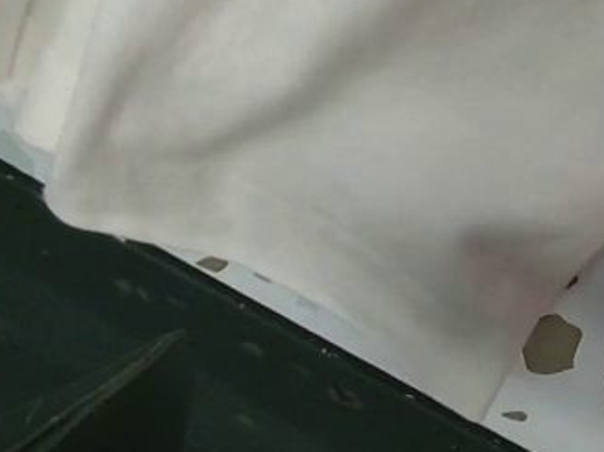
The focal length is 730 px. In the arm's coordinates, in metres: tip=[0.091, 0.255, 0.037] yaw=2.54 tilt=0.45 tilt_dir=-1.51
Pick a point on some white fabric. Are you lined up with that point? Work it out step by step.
White fabric: at (384, 58)
Going straight down, the gripper lands at: (436, 279)
Error right in the image ≈ -0.012 m
Error up in the image ≈ 0.053 m
Image right, in the arm's axes = (cos(yaw), sin(yaw)) = (cos(2.54), sin(2.54)) = (-0.824, 0.566)
Image up, in the arm's axes = (-sin(yaw), cos(yaw)) = (-0.566, -0.824)
Move = error right × image right + error up × image up = -0.012 × (-0.824, 0.566) + 0.053 × (-0.566, -0.824) = (-0.020, -0.050) m
Target = tip + move = (0.091, 0.255) + (-0.020, -0.050) = (0.071, 0.205) m
Length of the move = √((-0.020)² + (-0.050)²) = 0.054 m
Lined up (within 0.02 m)? 0.054 ≥ 0.02, so no
